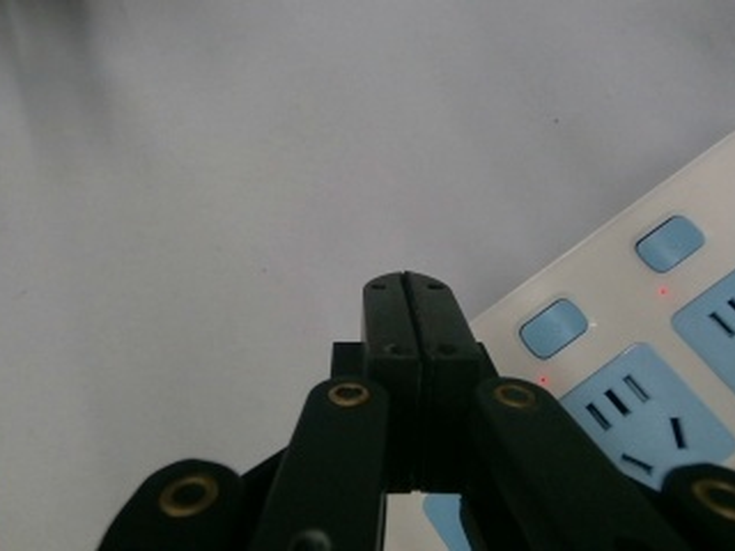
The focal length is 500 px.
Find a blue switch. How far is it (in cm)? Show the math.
Position in the image: (674, 239)
Edges: (646, 261), (694, 225)
Apparent size = √((694 - 646)² + (261 - 225)²) = 60 px
True size ≈ 1.8 cm
Distance from the camera = focal length × true size / apparent size = 500 × 1.8 / 60 = 15.0 cm
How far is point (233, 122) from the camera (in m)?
0.220
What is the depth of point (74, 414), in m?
0.193
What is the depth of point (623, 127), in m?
0.185
